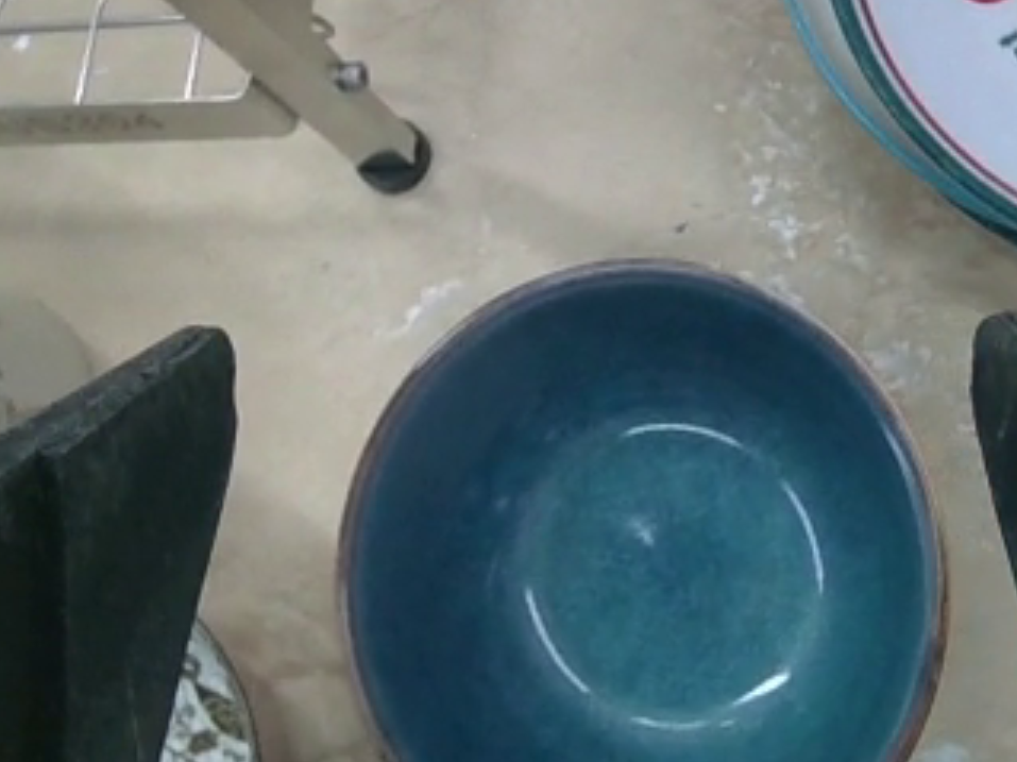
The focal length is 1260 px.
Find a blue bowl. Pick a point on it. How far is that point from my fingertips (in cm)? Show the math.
Where the fingertips would meet: pixel (591, 331), depth ≈ 15.0 cm
Blue bowl: pixel (648, 588), depth ≈ 33.2 cm
Forward = object depth - fingertip depth = 33.2 - 15.0 = 18.2 cm
Right of the fingertips ≈ 1.4 cm
Down from the fingertips ≈ 8.8 cm
Total distance = √(forward² + right² + down²) = √(18.2² + 1.4² + 8.8²) = 20.3 cm
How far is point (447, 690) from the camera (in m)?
0.30
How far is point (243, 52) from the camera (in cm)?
31.0
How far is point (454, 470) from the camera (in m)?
0.32
